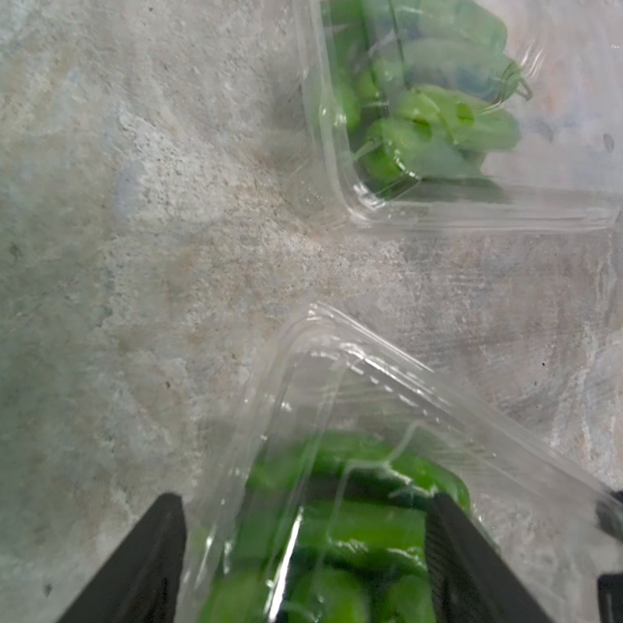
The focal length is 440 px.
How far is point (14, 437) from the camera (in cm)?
12.7
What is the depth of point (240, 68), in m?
0.19
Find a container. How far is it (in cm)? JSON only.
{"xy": [336, 380], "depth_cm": 18.3}
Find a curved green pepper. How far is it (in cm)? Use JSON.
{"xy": [327, 601], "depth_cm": 12.7}
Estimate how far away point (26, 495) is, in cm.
12.6
